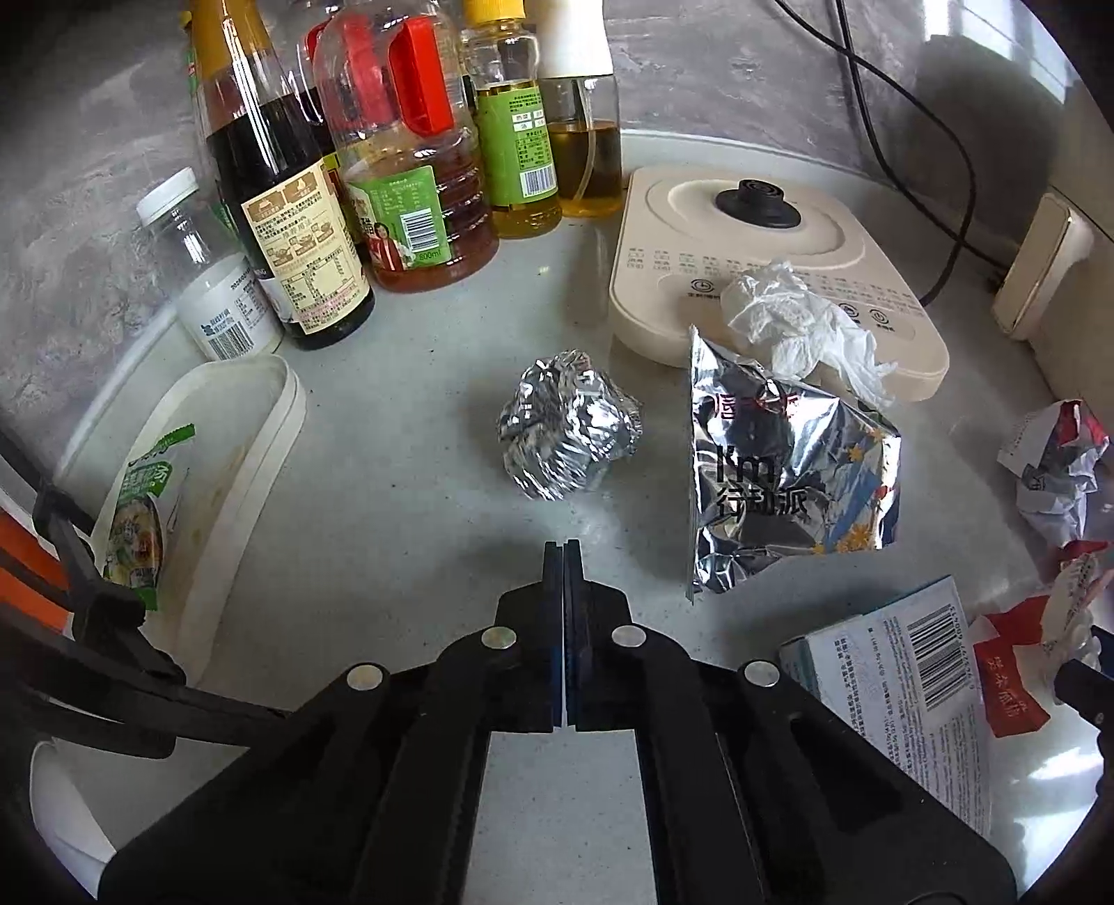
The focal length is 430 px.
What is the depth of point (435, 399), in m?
0.180
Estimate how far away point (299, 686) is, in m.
0.109
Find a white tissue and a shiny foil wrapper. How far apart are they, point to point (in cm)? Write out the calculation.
White tissue: pixel (791, 328), depth ≈ 11.4 cm
Shiny foil wrapper: pixel (566, 422), depth ≈ 12.1 cm
Offset in the image plane ≈ 7.6 cm
Depth offset = 12.1 - 11.4 = 0.7 cm
Distance = sqrt(offset in the image plane^2 + depth offset^2) = sqrt(7.6^2 + 0.7^2) = 7.6 cm
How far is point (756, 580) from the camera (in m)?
0.121
